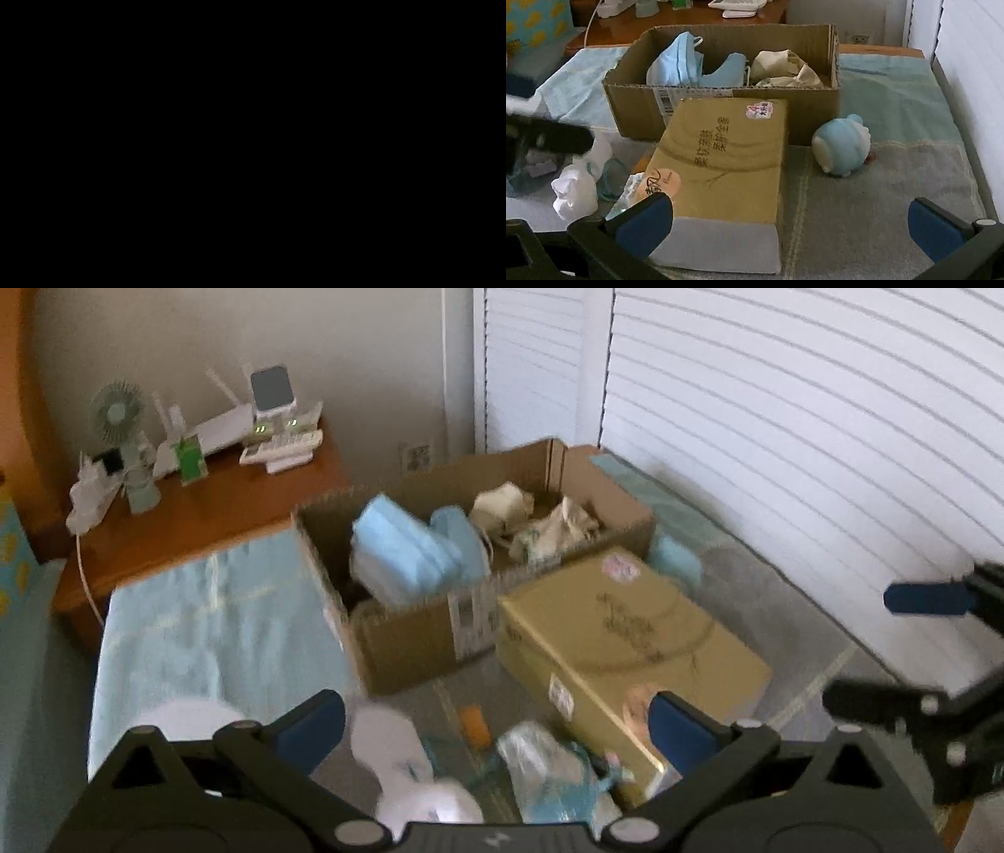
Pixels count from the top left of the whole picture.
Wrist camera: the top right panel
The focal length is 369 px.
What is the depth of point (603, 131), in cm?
37.5
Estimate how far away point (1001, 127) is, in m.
0.29
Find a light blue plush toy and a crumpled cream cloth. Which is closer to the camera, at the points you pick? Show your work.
Light blue plush toy: at (842, 145), depth ≈ 29.0 cm
Crumpled cream cloth: at (787, 69), depth ≈ 40.5 cm
Comparison: 29.0 < 40.5
Closer: light blue plush toy
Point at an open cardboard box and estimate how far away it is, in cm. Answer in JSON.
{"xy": [808, 103], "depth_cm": 31.3}
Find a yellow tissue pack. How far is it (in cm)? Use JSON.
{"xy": [725, 165], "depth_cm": 23.9}
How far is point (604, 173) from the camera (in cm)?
31.1
